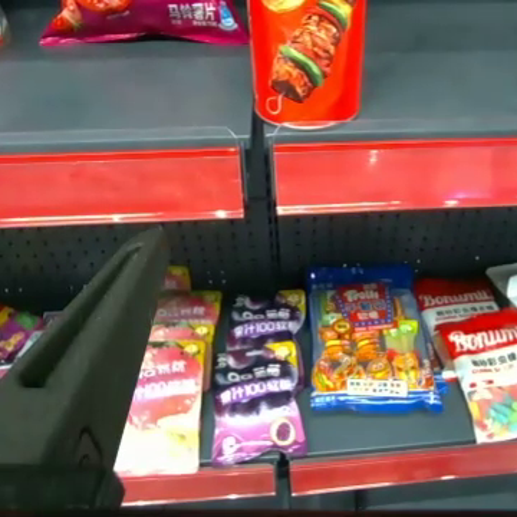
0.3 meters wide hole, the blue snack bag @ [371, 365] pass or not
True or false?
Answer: True
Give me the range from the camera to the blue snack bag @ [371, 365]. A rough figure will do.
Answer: Approximately 60 centimeters
